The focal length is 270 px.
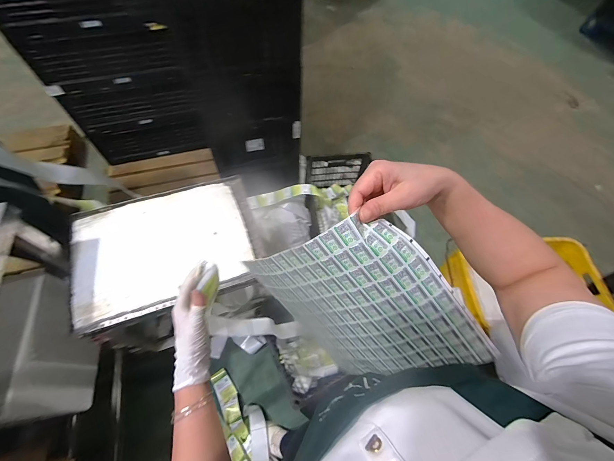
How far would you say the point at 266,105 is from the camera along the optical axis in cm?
105.8

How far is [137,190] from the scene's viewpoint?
149.1 centimetres

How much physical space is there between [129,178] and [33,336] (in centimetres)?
87.9

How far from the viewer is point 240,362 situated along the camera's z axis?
3.976ft

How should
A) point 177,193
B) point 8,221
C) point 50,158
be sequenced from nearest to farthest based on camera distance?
point 8,221 < point 177,193 < point 50,158

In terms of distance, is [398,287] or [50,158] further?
[50,158]

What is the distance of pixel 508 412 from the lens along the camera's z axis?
21.7 cm

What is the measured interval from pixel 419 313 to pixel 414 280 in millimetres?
51

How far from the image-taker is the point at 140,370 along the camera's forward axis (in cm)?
109.2

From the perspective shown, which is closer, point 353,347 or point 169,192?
point 353,347

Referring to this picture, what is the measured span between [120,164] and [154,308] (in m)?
1.134

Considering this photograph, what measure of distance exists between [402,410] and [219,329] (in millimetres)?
787

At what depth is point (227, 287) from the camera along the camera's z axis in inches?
32.13

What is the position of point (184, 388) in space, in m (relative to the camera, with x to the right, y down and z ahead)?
(-0.164, 0.211, 0.368)

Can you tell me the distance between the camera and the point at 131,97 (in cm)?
132.8

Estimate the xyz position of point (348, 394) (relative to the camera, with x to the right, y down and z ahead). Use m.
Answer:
(0.055, 0.219, 0.366)

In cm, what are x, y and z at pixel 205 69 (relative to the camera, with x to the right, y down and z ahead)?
(-33.3, -52.7, 89.9)

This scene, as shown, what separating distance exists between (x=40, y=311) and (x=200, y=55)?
3.018ft

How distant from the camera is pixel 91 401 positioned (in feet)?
3.174

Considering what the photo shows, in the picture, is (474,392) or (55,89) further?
(55,89)

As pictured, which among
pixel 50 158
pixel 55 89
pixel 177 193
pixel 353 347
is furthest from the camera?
pixel 50 158

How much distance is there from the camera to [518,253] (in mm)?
324

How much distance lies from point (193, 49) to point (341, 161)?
2.897 feet
